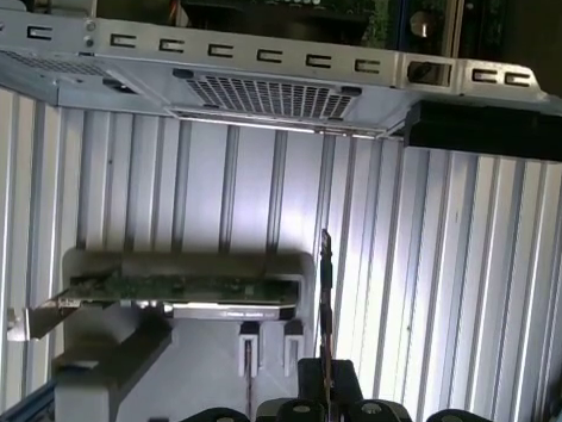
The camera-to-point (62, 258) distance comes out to 0.388 m.
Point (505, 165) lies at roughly 0.380 m from the camera.
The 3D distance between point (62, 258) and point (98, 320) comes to 0.059 m.
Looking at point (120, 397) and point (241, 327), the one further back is point (241, 327).
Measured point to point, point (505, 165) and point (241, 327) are 0.252 m apart.
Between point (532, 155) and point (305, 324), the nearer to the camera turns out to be point (532, 155).
